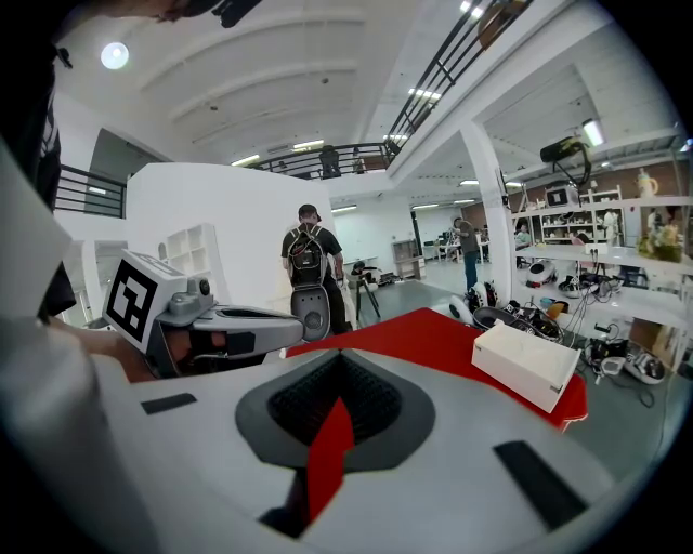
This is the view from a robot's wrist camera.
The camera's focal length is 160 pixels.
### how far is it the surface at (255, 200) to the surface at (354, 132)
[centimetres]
Best guess: 558.3 centimetres.

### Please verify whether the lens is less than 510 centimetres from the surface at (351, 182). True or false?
True

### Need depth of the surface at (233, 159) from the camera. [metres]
I'd estimate 5.457 metres.

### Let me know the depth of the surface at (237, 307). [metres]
Looks like 0.181 metres.

